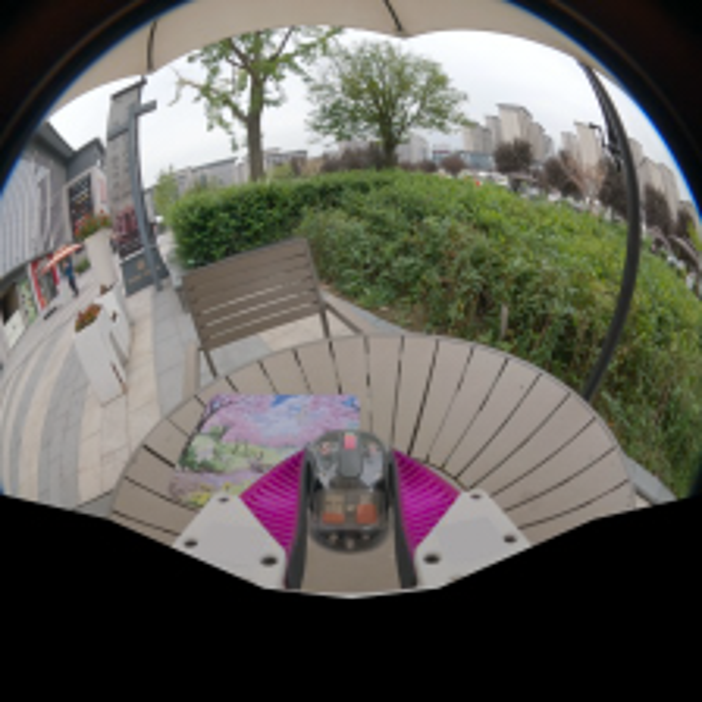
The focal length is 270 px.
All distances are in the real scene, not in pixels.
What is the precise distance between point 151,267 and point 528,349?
16.694 feet

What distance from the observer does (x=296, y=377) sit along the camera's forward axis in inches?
19.35

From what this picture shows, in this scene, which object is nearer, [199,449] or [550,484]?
[550,484]

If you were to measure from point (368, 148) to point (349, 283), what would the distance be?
4.68m

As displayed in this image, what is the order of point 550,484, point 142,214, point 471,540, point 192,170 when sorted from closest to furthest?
1. point 471,540
2. point 550,484
3. point 142,214
4. point 192,170

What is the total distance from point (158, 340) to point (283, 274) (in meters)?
2.15

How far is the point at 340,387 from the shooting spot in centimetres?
46.2

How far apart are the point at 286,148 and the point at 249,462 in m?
5.80

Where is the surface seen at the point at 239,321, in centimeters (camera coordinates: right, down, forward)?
(-40.4, -10.4, 93.5)

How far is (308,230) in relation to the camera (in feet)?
8.93

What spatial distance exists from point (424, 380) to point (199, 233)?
3267 millimetres

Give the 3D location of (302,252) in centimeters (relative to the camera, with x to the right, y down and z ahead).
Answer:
(-18.9, -37.6, 100.1)

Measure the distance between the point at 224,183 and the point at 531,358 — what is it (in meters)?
5.35

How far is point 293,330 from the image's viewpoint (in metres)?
2.14

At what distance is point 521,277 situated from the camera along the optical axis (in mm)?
1384

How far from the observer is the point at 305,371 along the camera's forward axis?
0.50 metres

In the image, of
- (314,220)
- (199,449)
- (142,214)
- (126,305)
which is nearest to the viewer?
(199,449)

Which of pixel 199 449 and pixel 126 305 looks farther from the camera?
pixel 126 305

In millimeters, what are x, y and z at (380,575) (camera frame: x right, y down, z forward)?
(31, 239, 214)

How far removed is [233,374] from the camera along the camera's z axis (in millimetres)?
509

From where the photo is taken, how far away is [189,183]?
3616 millimetres

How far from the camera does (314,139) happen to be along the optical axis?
4.38m

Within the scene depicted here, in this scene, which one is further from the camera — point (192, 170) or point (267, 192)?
point (192, 170)
